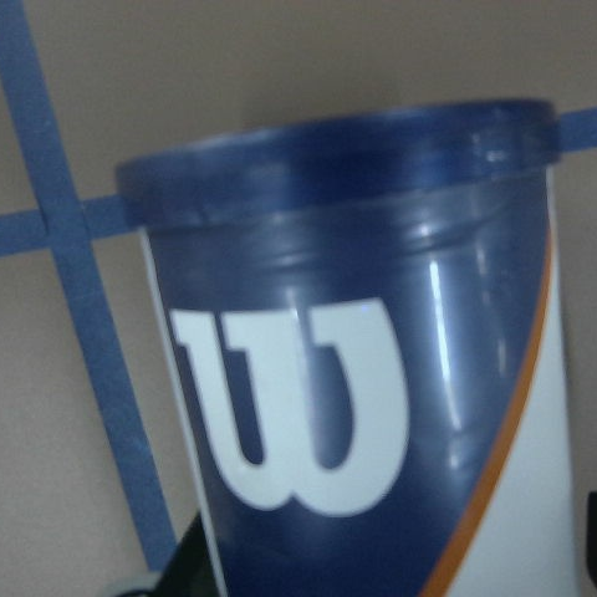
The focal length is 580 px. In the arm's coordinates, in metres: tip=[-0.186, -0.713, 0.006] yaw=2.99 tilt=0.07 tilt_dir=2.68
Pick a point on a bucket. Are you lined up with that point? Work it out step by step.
Bucket: pixel (362, 373)
Going straight down, the gripper lands at: (404, 497)
Gap right in the image ~ -0.014 m
Gap up in the image ~ 0.054 m
Image right, in the arm's axes = (cos(yaw), sin(yaw)) = (cos(2.99), sin(2.99)) = (-0.989, 0.151)
Image up, in the arm's axes = (-sin(yaw), cos(yaw)) = (-0.151, -0.989)
Move = gap right * image right + gap up * image up = -0.014 * (-0.989, 0.151) + 0.054 * (-0.151, -0.989) = (0.006, -0.056) m
Goal = tip + move = (-0.186, -0.713) + (0.006, -0.056) = (-0.180, -0.769) m
Distance to move = sqrt(0.006**2 + (-0.056)**2) = 0.056 m
Lined up (within 0.02 m)? 0.056 >= 0.02, so no
